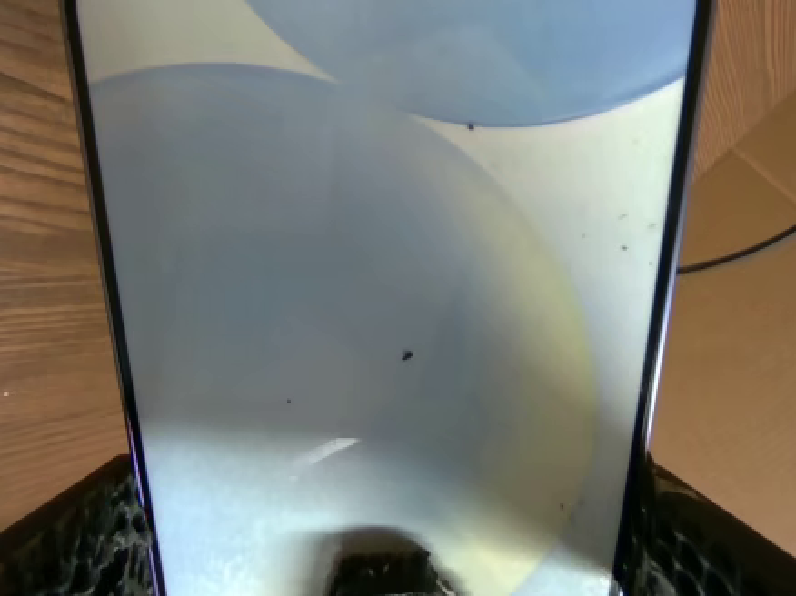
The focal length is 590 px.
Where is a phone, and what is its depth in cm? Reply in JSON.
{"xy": [389, 124], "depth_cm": 6.9}
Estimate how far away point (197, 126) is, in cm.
7.0
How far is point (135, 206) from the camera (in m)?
0.074
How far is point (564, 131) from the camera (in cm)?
6.8
